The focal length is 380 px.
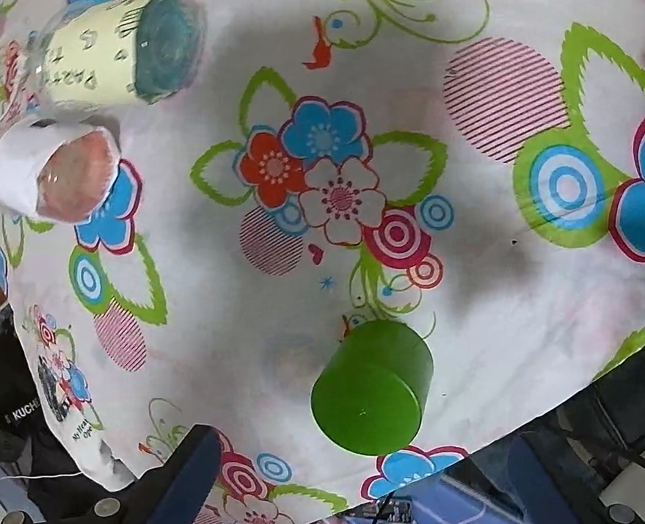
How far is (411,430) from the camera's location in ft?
0.473

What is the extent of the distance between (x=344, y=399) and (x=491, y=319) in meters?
0.081

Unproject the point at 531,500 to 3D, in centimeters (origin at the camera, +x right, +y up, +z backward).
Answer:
(5.7, -6.4, -7.5)

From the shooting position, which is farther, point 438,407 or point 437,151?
point 438,407

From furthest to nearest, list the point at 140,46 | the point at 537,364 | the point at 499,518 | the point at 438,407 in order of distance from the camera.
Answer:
the point at 499,518, the point at 438,407, the point at 537,364, the point at 140,46

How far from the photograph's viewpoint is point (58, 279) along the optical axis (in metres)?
0.268

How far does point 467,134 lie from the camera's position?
0.153 m

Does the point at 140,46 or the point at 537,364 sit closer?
the point at 140,46

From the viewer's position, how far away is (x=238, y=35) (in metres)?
0.175

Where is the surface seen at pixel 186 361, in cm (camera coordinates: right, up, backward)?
(-9.3, -6.4, -23.6)

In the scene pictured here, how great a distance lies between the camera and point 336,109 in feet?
0.556

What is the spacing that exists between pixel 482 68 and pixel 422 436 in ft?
0.645

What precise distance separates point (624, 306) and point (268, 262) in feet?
0.615

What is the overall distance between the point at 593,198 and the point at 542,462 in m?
0.124

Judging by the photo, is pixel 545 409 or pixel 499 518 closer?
pixel 545 409

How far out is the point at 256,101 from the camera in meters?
0.181

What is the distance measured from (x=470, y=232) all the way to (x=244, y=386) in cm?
16.2

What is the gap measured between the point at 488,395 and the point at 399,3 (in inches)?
8.08

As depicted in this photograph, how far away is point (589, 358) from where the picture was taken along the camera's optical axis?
0.153 meters

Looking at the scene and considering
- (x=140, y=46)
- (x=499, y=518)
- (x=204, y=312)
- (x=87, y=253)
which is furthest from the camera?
(x=499, y=518)

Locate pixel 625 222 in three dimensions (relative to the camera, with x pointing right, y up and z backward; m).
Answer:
(0.140, 0.026, -0.134)

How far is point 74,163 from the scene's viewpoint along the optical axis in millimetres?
186

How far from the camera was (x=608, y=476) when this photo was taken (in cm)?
26.4
